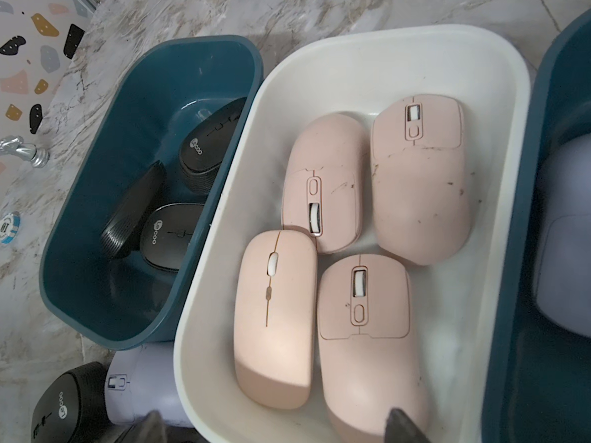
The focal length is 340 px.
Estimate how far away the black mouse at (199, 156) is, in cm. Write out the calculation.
Actual span ≈ 7.5 cm
Edges: (187, 187), (220, 108)
Span in pixels = sqrt((220 - 187)^2 + (187 - 108)^2) = 86 px
Depth = focal length * actual span / span in pixels = 340 * 7.5 / 86 = 29.7 cm
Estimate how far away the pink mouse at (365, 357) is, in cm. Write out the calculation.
Actual span ≈ 5.5 cm
Edges: (320, 365), (419, 349)
Span in pixels = sqrt((419 - 320)^2 + (365 - 349)^2) = 100 px
Depth = focal length * actual span / span in pixels = 340 * 5.5 / 100 = 18.7 cm
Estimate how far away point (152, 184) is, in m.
0.303
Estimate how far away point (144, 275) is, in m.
0.320
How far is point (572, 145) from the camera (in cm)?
18.3
